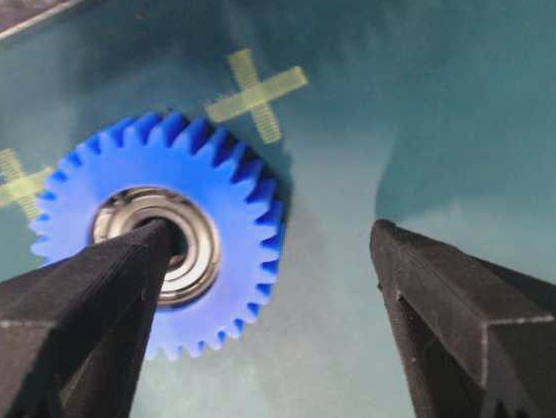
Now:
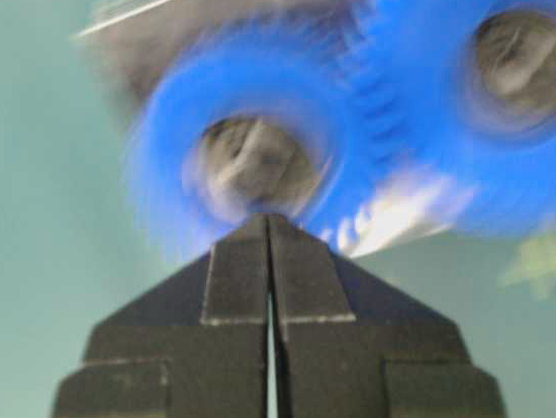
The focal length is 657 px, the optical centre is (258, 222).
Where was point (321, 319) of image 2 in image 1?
moved
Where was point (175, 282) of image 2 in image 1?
on the gripper
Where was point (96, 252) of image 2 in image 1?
out of view
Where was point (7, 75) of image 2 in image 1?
out of view
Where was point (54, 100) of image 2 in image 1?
out of view
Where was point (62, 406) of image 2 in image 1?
on the gripper
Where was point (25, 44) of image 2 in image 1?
out of view
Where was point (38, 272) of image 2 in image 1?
out of view
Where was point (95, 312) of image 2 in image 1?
out of view
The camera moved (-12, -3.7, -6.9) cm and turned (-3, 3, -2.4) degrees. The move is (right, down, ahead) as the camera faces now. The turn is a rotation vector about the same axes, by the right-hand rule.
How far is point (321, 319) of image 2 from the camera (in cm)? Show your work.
Match in image 1: it moved, so can't triangulate
Estimated depth ~ 9.2 cm
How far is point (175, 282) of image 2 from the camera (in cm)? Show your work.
Match in image 1: it moves with the camera, so can't triangulate
Estimated depth ~ 10.4 cm
